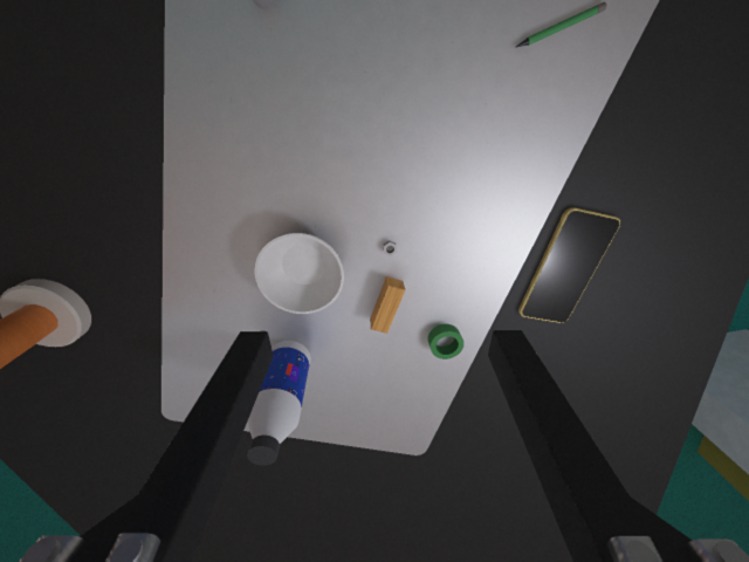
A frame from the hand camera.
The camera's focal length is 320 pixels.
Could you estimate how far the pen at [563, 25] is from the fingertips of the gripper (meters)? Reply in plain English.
Straight-line range from the fingertips to the pen at [563, 25]: 0.37 meters.
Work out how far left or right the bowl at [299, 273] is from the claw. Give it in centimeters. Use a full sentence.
Compared with the fingertips, the bowl at [299, 273] sits off to the side by 10 centimeters to the left.
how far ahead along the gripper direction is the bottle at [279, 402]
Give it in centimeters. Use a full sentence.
The bottle at [279, 402] lies ahead of the gripper tips, along the gripper axis, by 16 centimeters.
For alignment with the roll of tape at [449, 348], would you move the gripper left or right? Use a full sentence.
Relative to the end effector, the roll of tape at [449, 348] falls on the right.
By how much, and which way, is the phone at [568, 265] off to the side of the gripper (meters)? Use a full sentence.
Lining my fingers up with the phone at [568, 265] takes a sideways move of 0.25 meters to the right.
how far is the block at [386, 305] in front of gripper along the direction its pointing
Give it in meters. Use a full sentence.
The gripper's remaining advance to be level with the block at [386, 305] is 0.25 meters.
